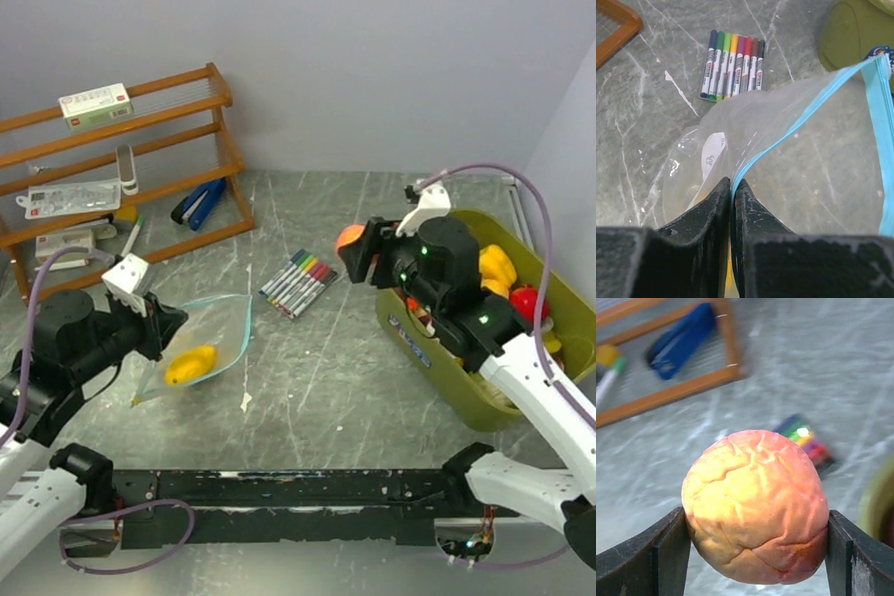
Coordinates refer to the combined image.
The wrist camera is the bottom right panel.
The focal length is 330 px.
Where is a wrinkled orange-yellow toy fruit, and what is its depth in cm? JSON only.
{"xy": [755, 507], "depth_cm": 11.8}
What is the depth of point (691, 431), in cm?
52.5
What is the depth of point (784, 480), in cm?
12.2
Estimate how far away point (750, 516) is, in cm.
11.8
